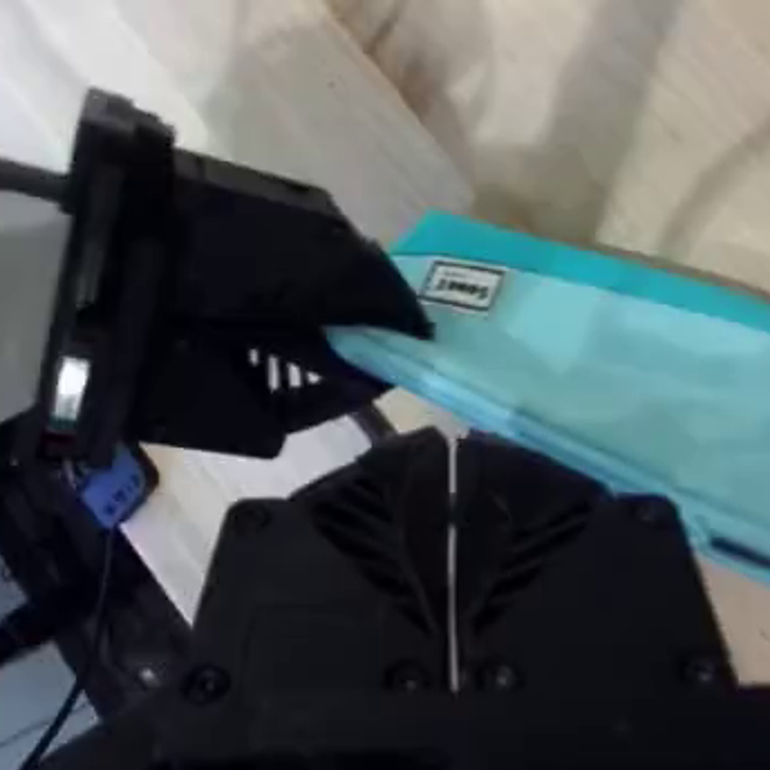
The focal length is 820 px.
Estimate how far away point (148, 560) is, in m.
0.55
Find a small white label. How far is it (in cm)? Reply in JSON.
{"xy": [462, 283], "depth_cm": 30.1}
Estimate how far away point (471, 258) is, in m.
0.31
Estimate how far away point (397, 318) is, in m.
0.28
